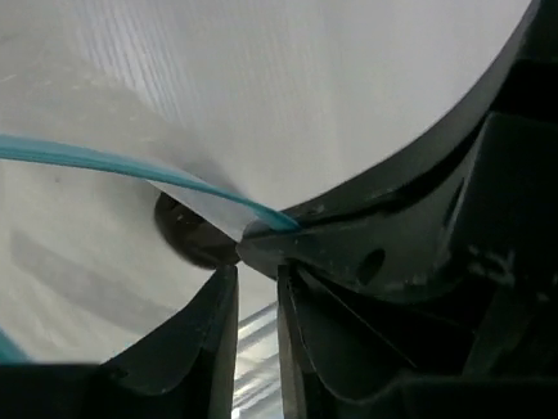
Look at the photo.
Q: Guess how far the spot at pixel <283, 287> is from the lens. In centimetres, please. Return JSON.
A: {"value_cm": 11.6}
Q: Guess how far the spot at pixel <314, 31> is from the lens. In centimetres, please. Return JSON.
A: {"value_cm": 34.4}
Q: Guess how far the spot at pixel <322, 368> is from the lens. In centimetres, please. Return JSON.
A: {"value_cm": 7.0}
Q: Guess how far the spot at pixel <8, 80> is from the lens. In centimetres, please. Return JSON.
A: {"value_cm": 24.6}
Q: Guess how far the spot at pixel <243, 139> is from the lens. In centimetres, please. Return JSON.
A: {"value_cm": 33.6}
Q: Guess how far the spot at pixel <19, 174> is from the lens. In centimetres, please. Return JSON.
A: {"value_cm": 26.3}
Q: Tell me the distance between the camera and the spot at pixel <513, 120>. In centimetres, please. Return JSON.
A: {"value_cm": 6.5}
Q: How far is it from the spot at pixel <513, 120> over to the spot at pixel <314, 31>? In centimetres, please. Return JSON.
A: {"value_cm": 30.0}
